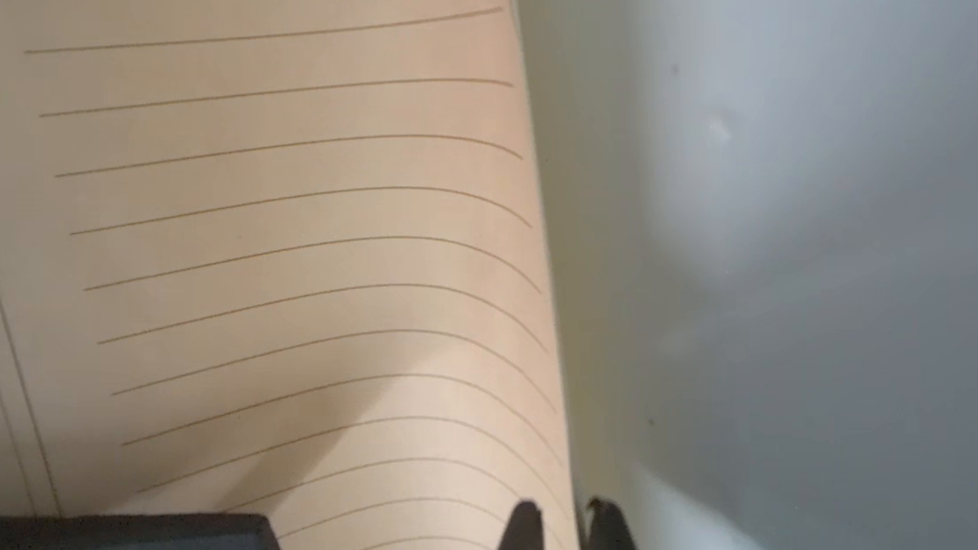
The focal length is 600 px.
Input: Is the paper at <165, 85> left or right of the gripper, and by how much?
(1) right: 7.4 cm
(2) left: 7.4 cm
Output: 2
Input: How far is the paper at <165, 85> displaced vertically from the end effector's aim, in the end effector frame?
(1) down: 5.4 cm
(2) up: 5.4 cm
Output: 2
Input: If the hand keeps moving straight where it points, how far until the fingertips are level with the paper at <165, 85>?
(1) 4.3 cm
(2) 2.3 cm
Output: 1
